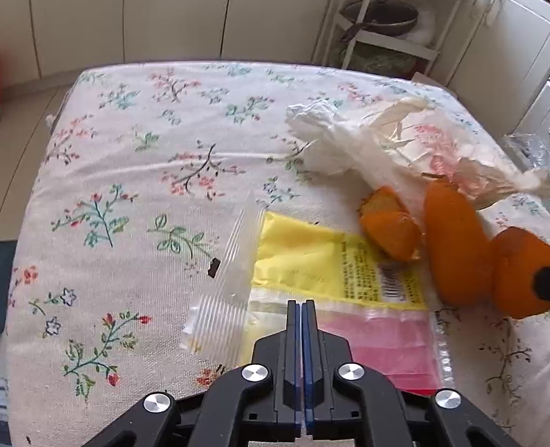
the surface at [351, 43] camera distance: 86.6 centimetres
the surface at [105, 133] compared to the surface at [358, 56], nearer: the surface at [105, 133]
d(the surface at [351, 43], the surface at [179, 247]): 96.0 centimetres
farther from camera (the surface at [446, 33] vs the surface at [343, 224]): the surface at [446, 33]
